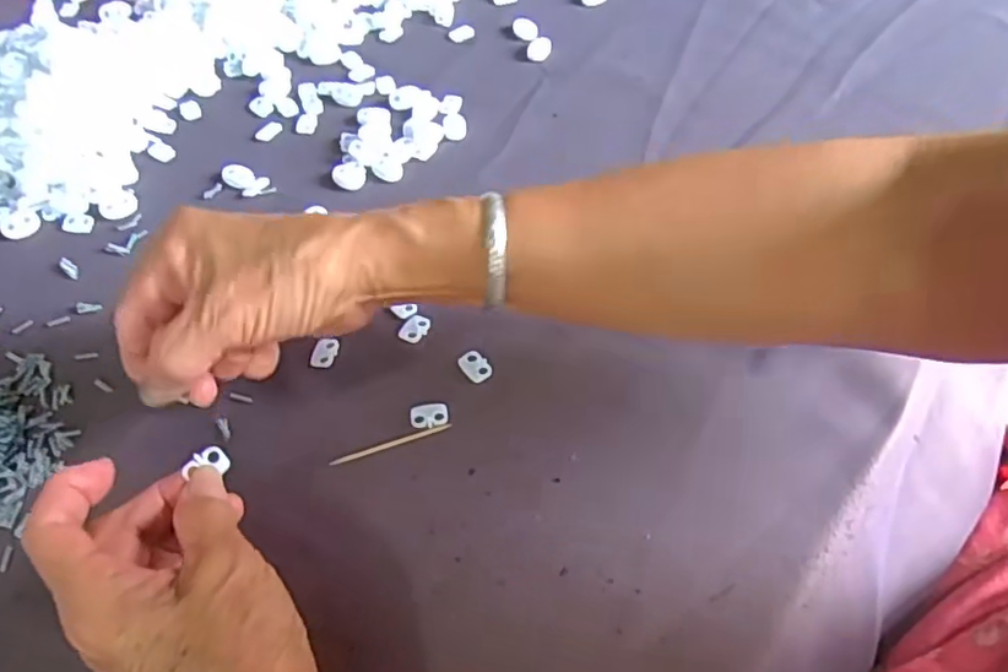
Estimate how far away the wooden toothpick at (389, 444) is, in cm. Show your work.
Edges: (330, 465), (449, 425)
Physical size ≈ 6.2 cm
Apparent size = √((449 − 330)² + (465 − 425)²) = 126 px
Focal length ≈ 720 px
Distance from the camera = focal length × physical size ÷ apparent size = 720 × 6.2 ÷ 126 = 35.4 cm
